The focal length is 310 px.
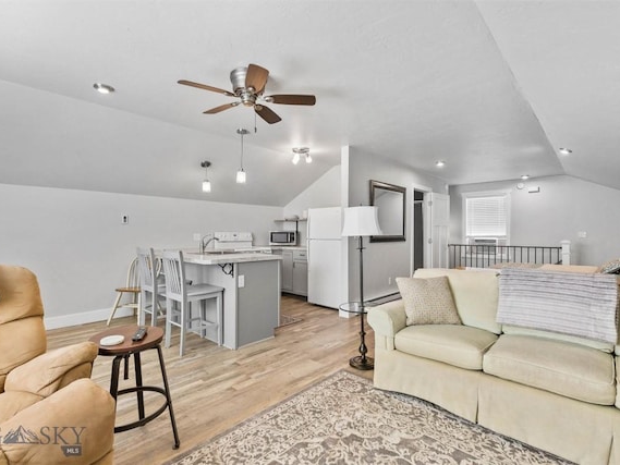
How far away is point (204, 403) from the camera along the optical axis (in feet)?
7.31

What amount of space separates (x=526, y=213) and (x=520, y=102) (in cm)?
469

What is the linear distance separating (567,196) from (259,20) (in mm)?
7185

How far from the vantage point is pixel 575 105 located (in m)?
2.51

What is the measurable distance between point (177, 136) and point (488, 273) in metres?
3.83

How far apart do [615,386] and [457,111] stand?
2719 millimetres

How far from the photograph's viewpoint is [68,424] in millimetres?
1120

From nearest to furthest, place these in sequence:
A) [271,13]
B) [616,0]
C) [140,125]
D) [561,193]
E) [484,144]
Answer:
[616,0] < [271,13] < [140,125] < [484,144] < [561,193]

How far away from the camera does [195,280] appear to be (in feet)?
12.9

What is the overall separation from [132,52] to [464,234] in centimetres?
768

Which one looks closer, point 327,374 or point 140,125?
point 327,374

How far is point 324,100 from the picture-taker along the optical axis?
3.08 meters

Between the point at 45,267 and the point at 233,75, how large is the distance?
3515 mm

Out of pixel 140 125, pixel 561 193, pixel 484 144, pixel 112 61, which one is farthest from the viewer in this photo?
pixel 561 193

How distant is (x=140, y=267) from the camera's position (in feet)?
12.6

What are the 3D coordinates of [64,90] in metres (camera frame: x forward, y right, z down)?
(2.84, -2.30, -1.33)

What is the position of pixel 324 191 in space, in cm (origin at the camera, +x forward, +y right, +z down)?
(624, 28, -83)

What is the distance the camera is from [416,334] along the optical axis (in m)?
2.31

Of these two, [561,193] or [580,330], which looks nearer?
[580,330]

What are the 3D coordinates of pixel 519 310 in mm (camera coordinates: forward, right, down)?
(2289, 1516, 570)

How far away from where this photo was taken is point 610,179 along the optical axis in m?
5.06

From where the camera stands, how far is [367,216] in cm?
293
